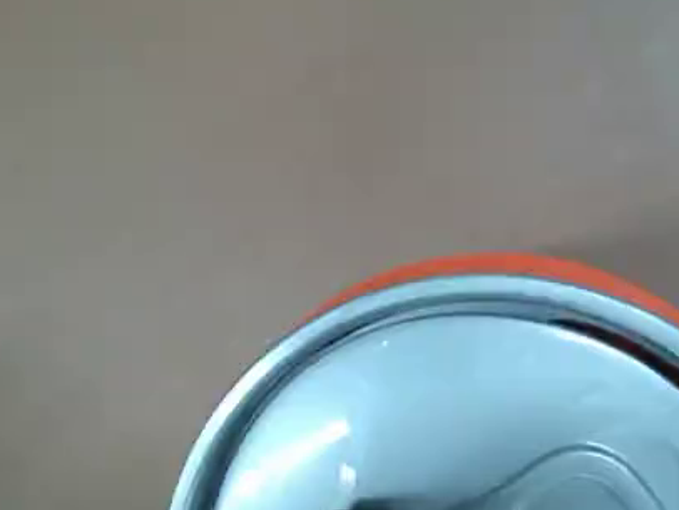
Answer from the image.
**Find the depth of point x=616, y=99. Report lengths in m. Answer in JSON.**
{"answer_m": 0.333}

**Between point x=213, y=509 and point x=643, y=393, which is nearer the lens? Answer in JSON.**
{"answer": "point x=643, y=393"}

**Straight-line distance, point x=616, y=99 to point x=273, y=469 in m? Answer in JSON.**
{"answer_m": 0.274}

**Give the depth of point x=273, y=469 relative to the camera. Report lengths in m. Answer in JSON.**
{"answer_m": 0.157}

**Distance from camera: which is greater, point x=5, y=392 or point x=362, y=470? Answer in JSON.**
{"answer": "point x=5, y=392"}

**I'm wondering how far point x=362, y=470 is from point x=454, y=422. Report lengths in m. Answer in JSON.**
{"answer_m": 0.025}

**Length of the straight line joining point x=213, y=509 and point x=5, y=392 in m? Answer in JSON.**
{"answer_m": 0.318}

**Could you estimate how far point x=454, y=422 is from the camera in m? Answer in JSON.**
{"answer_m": 0.144}

